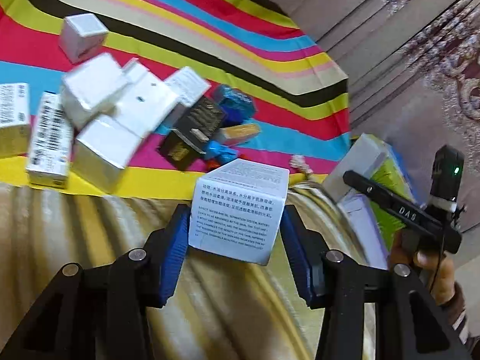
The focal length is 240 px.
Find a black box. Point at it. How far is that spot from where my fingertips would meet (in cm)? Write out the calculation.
Where the fingertips would meet: pixel (234, 207), depth ≈ 13.1 cm
Black box: pixel (195, 129), depth ≈ 22.8 cm
Ahead = object depth − fingertip depth = 22.8 − 13.1 = 9.7 cm
Right of the fingertips ≈ -3.8 cm
Down from the fingertips ≈ -5.0 cm
Straight-line distance = √(ahead² + right² + down²) = √(9.7² + (-3.8)² + (-5.0)²) = 11.6 cm
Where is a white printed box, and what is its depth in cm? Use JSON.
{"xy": [47, 167], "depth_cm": 12.4}
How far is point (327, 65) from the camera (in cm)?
66.3
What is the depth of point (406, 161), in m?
1.055
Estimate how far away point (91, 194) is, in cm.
16.0
